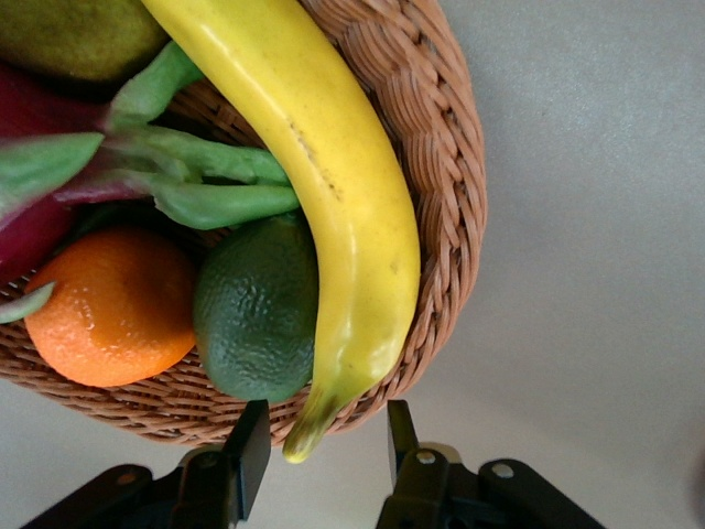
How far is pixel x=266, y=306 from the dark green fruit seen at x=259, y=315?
0.4 cm
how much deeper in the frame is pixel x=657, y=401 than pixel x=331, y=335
10.5 cm
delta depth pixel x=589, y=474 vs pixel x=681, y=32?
11.8 cm
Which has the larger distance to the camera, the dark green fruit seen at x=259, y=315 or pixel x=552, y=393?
Pixel x=552, y=393
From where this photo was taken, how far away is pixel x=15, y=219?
14.9 cm
